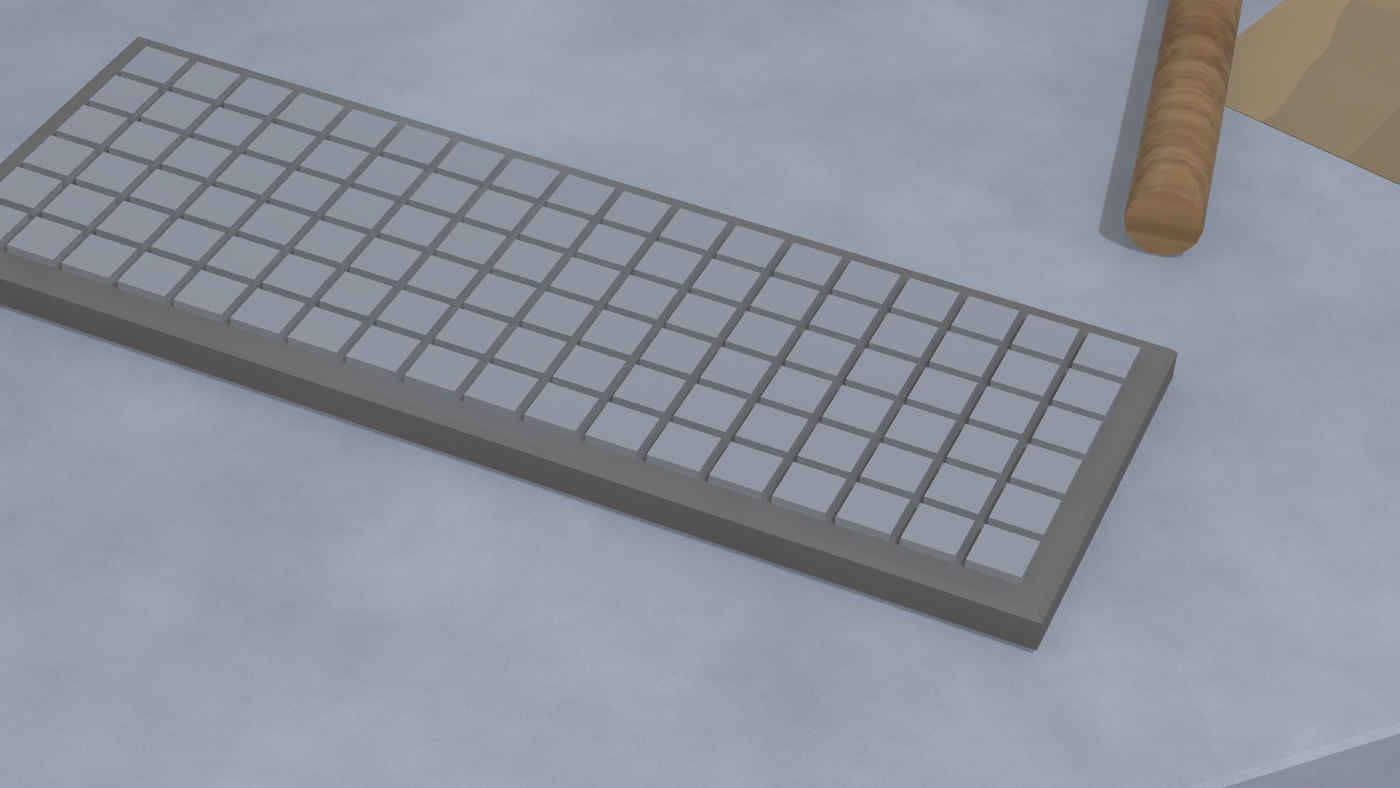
Taking depth into account, the surface at <72, 297> and the keyboard at <583, 334> are 5.9 inches apart.
Along the camera's viewing axis, the surface at <72, 297> is 35.5 inches out.
The camera sees the keyboard at <583, 334> at a depth of 35.4 inches.
The depth at the surface at <401, 661> is 32.0 inches.
The depth of the surface at <1164, 102> is 39.2 inches.
Seen from the camera, the surface at <761, 262> lies at a depth of 36.5 inches.
